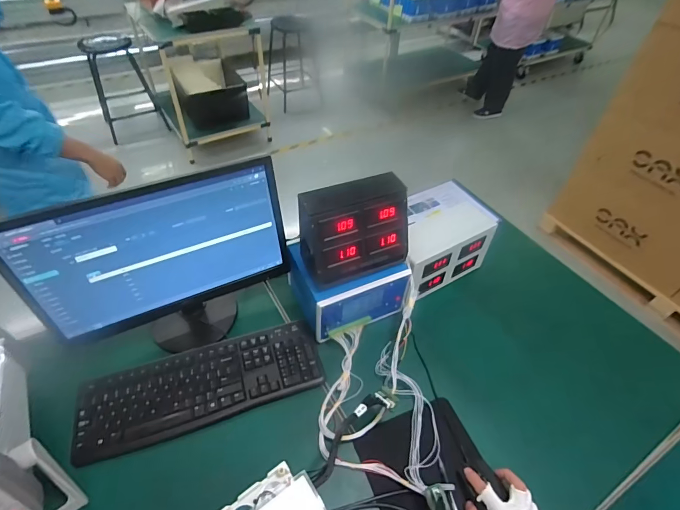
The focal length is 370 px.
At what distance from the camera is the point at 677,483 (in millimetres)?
837

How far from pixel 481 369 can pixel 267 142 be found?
226.5 centimetres

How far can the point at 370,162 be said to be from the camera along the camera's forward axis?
269.3cm

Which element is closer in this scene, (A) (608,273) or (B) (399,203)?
(B) (399,203)

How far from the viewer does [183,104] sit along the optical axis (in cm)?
228.2

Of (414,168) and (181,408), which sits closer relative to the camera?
(181,408)

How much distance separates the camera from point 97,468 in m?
0.621

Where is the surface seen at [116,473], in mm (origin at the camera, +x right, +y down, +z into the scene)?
(-373, 366, 625)

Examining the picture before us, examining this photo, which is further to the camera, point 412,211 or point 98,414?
point 412,211

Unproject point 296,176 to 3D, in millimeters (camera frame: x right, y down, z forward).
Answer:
(-302, -545, 2592)

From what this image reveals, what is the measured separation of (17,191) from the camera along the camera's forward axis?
111.0cm

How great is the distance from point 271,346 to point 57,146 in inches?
33.41

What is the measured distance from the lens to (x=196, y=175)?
623mm

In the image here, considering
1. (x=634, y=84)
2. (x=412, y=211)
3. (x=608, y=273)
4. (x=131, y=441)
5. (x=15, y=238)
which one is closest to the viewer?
(x=15, y=238)

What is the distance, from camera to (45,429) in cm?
62.8

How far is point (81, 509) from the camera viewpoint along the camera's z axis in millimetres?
582

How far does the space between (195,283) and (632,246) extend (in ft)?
6.100

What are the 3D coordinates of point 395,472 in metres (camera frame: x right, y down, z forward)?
(0.092, 0.362, 0.621)

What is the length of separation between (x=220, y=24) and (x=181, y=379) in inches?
88.70

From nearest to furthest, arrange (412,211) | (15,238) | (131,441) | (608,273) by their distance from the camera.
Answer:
1. (15,238)
2. (131,441)
3. (412,211)
4. (608,273)

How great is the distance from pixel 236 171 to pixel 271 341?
0.347 metres

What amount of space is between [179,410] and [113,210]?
36.4cm

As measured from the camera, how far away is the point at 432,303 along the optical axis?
95.1cm
